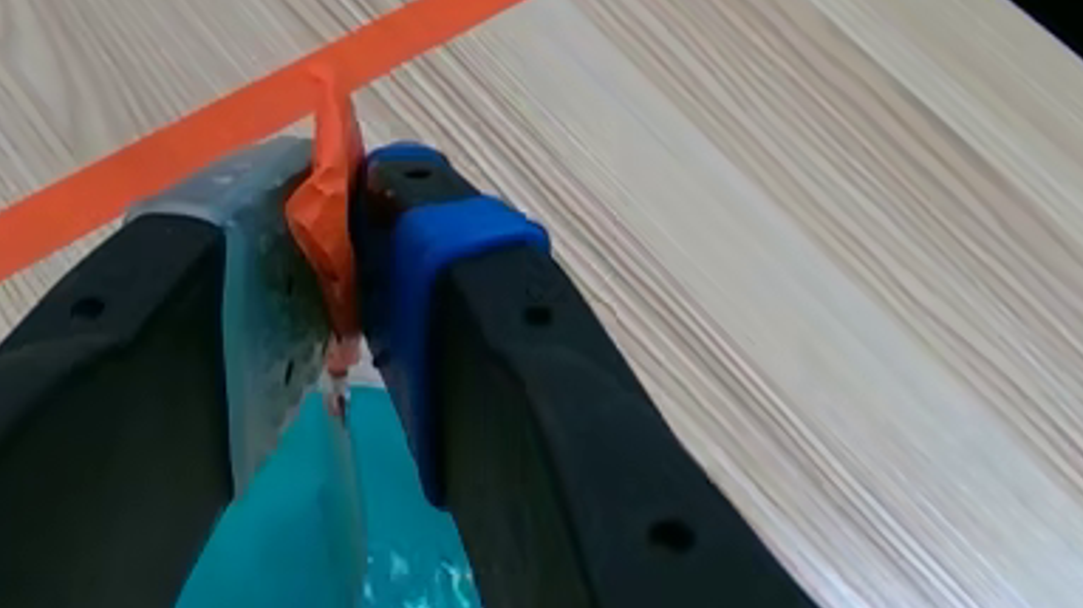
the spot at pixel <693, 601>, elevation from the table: 23.0 centimeters
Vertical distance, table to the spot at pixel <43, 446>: 21.6 centimeters
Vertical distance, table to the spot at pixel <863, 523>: 0.0 centimeters
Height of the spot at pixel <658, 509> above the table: 22.6 centimeters
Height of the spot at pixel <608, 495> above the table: 22.5 centimeters
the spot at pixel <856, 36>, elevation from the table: 0.0 centimeters
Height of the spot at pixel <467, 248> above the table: 20.6 centimeters
